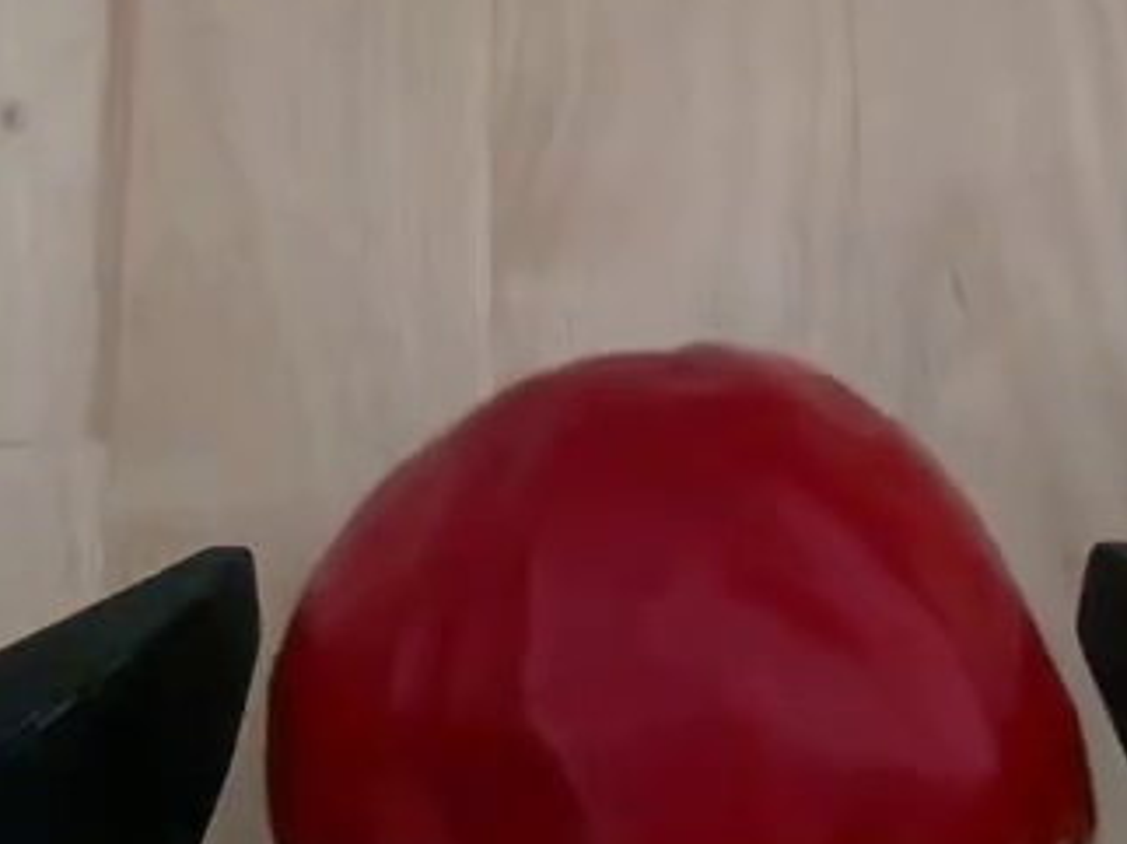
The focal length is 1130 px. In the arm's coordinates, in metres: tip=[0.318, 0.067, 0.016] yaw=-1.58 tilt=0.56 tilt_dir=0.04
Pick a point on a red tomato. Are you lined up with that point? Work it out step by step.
Red tomato: at (680, 772)
Going straight down, the gripper lands at: (665, 586)
Offset right in the picture: about -0.002 m
Offset up in the picture: about -0.013 m
Picture right, in the arm's axes = (cos(yaw), sin(yaw)) = (cos(-1.58), sin(-1.58)) = (-0.009, -1.000)
Picture up, in the arm's axes = (-sin(yaw), cos(yaw)) = (1.000, -0.009)
Move = offset right * picture right + offset up * picture up = -0.002 * (-0.009, -1.000) + (-0.013) * (1.000, -0.009) = (-0.013, 0.002) m
New position = tip + move = (0.318, 0.067) + (-0.013, 0.002) = (0.305, 0.069) m
Length of the move = sqrt((-0.013)^2 + 0.002^2) = 0.013 m
Lined up (within 0.02 m)? 0.013 < 0.02, so yes
